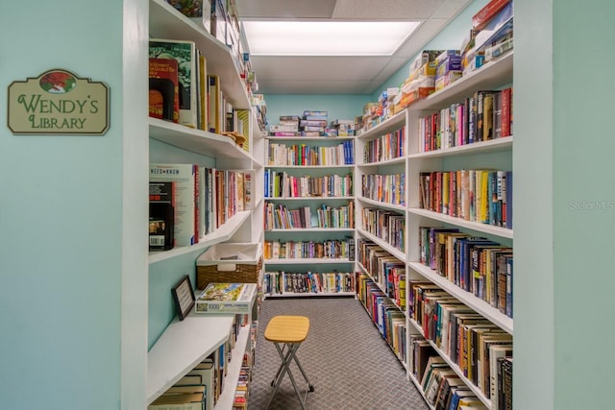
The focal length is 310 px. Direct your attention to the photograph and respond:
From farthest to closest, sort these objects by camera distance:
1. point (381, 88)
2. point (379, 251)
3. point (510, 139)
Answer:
point (381, 88)
point (379, 251)
point (510, 139)

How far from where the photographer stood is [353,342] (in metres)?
2.94

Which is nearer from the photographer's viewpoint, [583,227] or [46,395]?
[46,395]

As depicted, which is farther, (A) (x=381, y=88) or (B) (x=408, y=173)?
(A) (x=381, y=88)

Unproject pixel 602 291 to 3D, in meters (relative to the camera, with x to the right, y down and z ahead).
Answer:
(0.92, 0.27, 0.98)

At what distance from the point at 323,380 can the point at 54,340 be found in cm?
202

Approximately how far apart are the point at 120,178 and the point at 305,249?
3.53 m

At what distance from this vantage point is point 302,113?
4496 mm

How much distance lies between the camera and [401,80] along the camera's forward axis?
342 centimetres

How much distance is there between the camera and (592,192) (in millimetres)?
977

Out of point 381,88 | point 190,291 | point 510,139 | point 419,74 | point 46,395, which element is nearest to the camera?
point 46,395

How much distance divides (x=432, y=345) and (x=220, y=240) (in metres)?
1.56

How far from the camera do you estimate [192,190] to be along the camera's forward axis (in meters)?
1.01

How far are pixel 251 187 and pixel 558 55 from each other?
176 centimetres

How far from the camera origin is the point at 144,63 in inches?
32.3

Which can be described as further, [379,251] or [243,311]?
[379,251]

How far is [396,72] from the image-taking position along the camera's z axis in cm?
354

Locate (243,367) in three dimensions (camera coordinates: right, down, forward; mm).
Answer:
(-408, 1036, 2006)

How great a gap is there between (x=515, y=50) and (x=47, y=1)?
139cm

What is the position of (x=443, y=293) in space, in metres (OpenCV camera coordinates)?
(0.90, 0.59, 2.08)

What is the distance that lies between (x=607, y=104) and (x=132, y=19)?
1378 millimetres

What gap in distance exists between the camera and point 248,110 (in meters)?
2.22

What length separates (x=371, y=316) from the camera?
11.1ft
